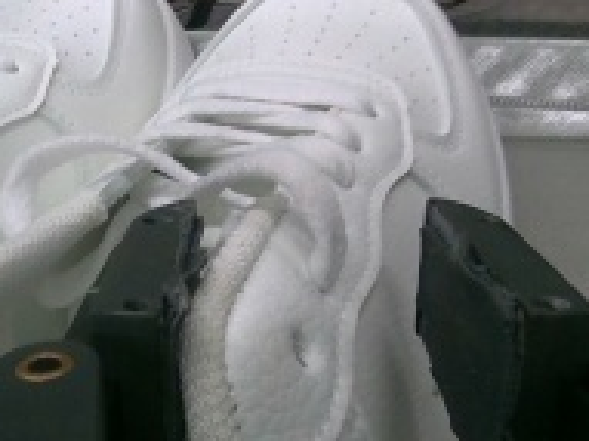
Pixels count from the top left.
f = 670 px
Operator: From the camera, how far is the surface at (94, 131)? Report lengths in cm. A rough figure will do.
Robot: It's about 18 cm away.
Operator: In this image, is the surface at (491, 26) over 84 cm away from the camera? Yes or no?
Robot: yes
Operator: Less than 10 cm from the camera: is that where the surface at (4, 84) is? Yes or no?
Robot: no
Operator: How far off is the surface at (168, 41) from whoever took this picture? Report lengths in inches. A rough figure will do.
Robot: 9 in.
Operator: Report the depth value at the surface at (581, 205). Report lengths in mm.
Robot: The depth is 203 mm.
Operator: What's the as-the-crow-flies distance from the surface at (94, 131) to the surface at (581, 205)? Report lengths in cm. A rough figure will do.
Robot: My estimate is 14 cm.
